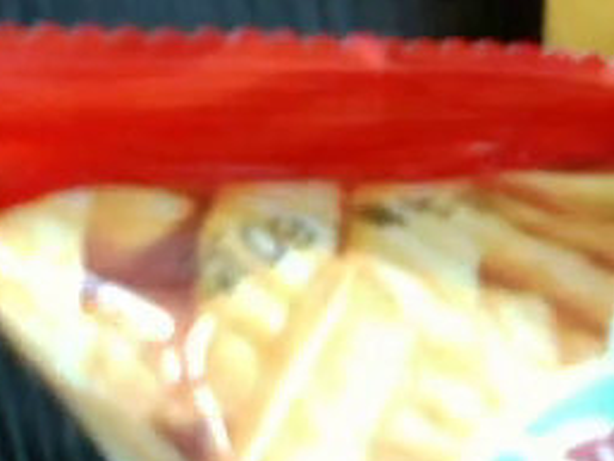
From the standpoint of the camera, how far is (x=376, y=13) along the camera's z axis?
168mm

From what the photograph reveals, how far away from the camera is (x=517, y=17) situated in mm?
175

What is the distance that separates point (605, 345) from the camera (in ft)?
0.336

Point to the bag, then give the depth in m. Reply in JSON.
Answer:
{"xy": [347, 385], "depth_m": 0.102}

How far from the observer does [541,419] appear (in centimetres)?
10.0

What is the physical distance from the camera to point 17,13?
152mm

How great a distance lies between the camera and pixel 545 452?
0.099m

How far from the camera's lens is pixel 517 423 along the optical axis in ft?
0.328
